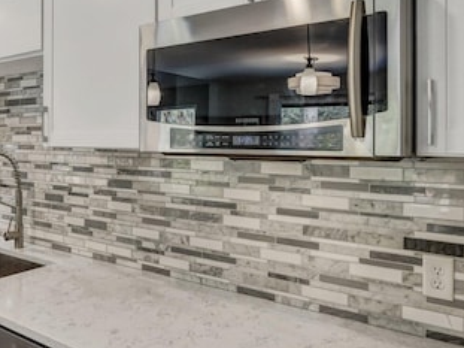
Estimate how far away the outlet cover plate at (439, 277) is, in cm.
128.6
